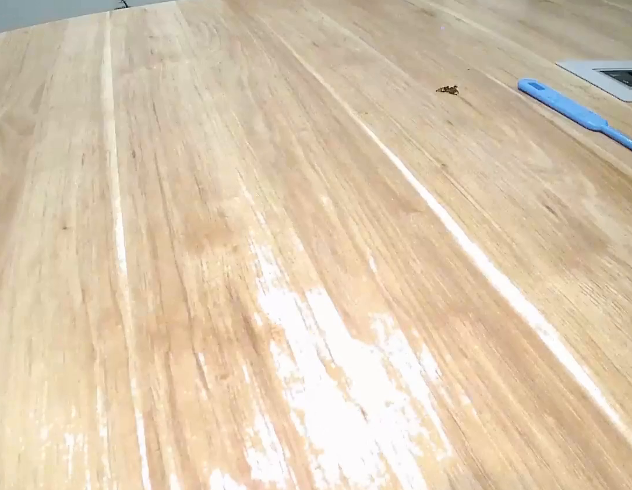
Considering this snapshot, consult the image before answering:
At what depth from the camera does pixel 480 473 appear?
0.671ft

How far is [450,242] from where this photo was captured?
1.110 ft

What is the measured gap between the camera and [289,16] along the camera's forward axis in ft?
2.629

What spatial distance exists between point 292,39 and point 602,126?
0.375 m

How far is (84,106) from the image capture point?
53.4 cm

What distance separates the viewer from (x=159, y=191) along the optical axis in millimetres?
394

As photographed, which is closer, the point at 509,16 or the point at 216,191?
the point at 216,191

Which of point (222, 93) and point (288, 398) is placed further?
point (222, 93)

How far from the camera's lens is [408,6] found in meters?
0.855

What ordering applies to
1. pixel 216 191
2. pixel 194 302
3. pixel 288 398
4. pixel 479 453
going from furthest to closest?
pixel 216 191, pixel 194 302, pixel 288 398, pixel 479 453

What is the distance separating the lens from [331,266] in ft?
1.048

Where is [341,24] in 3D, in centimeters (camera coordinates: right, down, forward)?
(3.2, -28.5, 76.2)

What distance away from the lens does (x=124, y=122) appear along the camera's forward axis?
0.498m

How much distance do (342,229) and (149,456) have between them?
185 millimetres

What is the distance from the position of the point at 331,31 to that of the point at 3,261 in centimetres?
52.8

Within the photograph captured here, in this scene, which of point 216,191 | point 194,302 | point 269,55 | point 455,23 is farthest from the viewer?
point 455,23

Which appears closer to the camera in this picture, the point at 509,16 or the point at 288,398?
the point at 288,398

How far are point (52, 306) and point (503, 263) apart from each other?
0.817 ft

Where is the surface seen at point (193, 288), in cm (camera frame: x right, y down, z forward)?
(-6.6, 2.1, 30.5)

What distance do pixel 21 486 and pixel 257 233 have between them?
19.5cm

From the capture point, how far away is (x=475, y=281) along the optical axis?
30.7 centimetres

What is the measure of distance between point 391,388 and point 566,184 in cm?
23.8

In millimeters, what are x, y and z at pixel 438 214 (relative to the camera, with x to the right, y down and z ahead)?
(78, -22, 365)
